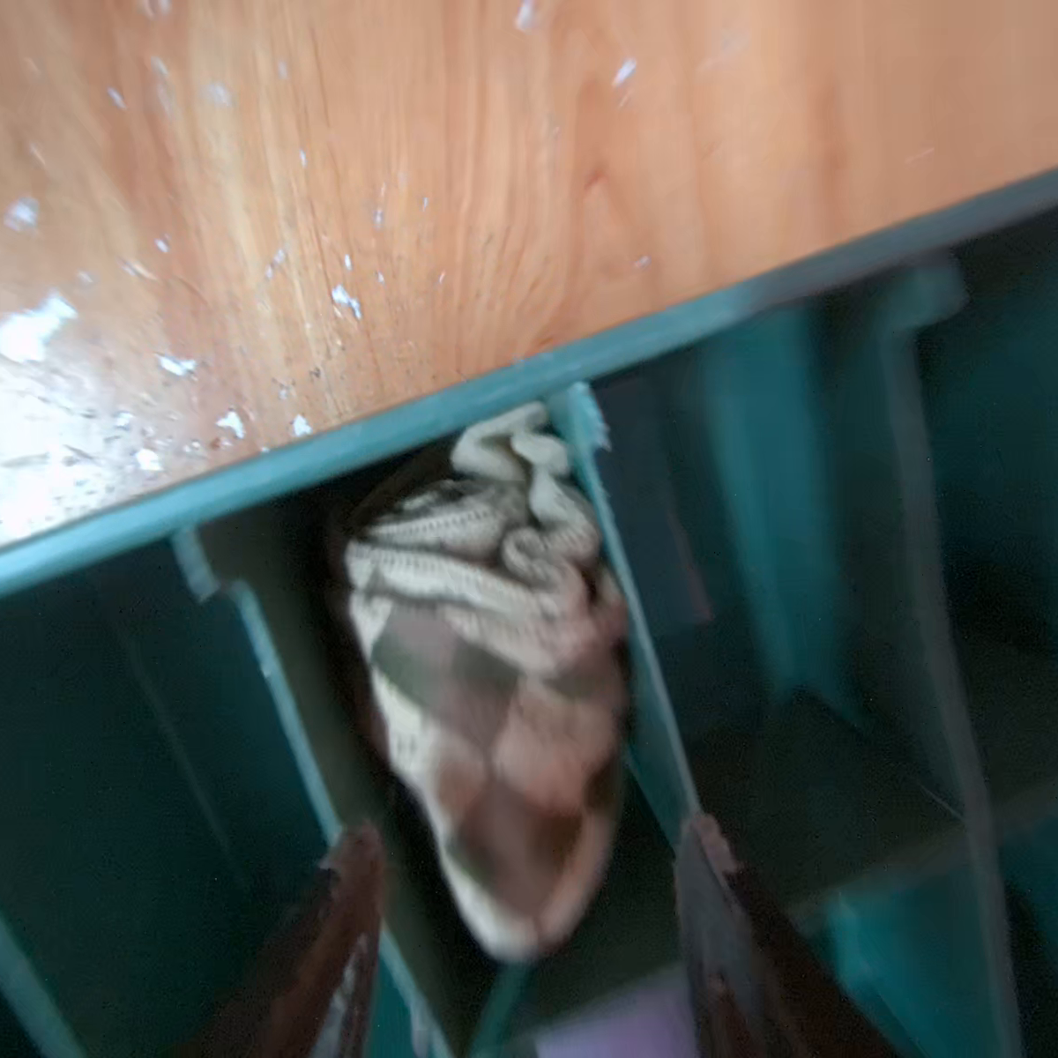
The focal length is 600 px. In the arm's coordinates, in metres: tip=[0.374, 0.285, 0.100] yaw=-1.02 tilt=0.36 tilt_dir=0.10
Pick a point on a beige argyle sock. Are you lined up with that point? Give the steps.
Beige argyle sock: at (494, 659)
Going straight down, the gripper lands at: (511, 777)
Offset right in the image ≈ -0.003 m
Offset up in the image ≈ 0.023 m
Image right, in the arm's axes = (cos(yaw), sin(yaw)) = (cos(-1.02), sin(-1.02)) = (0.523, -0.852)
Image up, in the arm's axes = (-sin(yaw), cos(yaw)) = (0.852, 0.523)
Move = offset right * image right + offset up * image up = -0.003 * (0.523, -0.852) + 0.023 * (0.852, 0.523) = (0.018, 0.015) m
New position = tip + move = (0.374, 0.285) + (0.018, 0.015) = (0.392, 0.300) m
Length of the move = sqrt(0.018^2 + 0.015^2) = 0.023 m
Lined up (within 0.02 m)? 0.023 >= 0.02, so no
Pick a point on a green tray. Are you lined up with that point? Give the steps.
Green tray: at (348, 439)
Going straight down, the gripper lands at: (511, 777)
Offset right in the image ≈ -0.025 m
Offset up in the image ≈ 0.061 m
Image right, in the arm's axes = (cos(yaw), sin(yaw)) = (cos(-1.02), sin(-1.02)) = (0.523, -0.852)
Image up, in the arm's axes = (-sin(yaw), cos(yaw)) = (0.852, 0.523)
Move = offset right * image right + offset up * image up = -0.025 * (0.523, -0.852) + 0.061 * (0.852, 0.523) = (0.039, 0.053) m
New position = tip + move = (0.374, 0.285) + (0.039, 0.053) = (0.413, 0.338) m
Length of the move = sqrt(0.039^2 + 0.053^2) = 0.066 m
Lined up (within 0.02 m)? 0.066 >= 0.02, so no
